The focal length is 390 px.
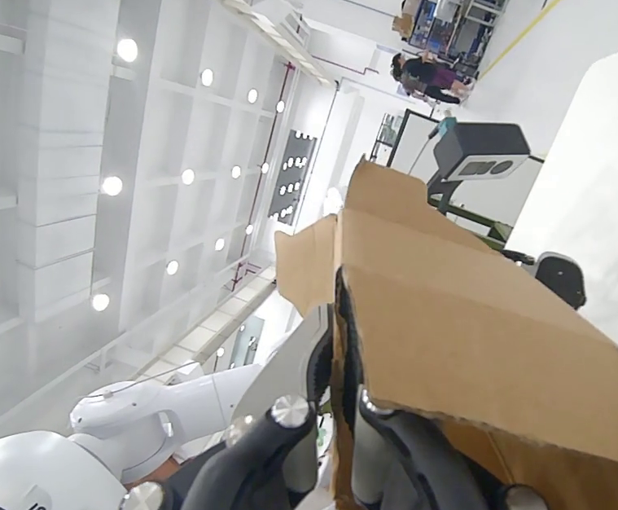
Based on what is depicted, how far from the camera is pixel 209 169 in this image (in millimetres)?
6198

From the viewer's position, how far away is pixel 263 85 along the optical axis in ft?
21.635

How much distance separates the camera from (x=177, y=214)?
592.4 centimetres

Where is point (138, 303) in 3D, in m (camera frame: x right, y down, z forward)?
(-2.473, 0.680, 5.814)

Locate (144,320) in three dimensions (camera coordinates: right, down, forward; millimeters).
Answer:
(-2410, 936, 5850)

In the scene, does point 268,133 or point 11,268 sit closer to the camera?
point 11,268

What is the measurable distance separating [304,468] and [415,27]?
5.082 metres

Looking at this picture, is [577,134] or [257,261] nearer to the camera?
[577,134]

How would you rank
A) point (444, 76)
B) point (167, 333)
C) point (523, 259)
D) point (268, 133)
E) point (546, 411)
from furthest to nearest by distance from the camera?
point (268, 133)
point (167, 333)
point (444, 76)
point (523, 259)
point (546, 411)

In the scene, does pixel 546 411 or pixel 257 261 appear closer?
pixel 546 411

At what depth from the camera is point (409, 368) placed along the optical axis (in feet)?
0.235

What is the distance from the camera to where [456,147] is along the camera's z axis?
11.09 inches

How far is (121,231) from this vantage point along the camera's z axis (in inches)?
201.18

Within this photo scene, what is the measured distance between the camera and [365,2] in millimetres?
4500

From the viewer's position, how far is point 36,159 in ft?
13.188

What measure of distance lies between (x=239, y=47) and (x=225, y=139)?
4.186 feet

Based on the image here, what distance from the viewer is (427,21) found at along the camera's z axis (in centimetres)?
418.8

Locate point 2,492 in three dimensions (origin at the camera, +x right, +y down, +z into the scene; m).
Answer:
(-0.284, 0.216, 0.346)

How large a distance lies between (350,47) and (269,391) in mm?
6605

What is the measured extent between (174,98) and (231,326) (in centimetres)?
334.2

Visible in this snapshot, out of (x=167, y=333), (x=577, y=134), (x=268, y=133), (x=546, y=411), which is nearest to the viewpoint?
(x=546, y=411)

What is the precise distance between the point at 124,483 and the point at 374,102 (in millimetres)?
6259

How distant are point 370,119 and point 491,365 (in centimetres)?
652.7
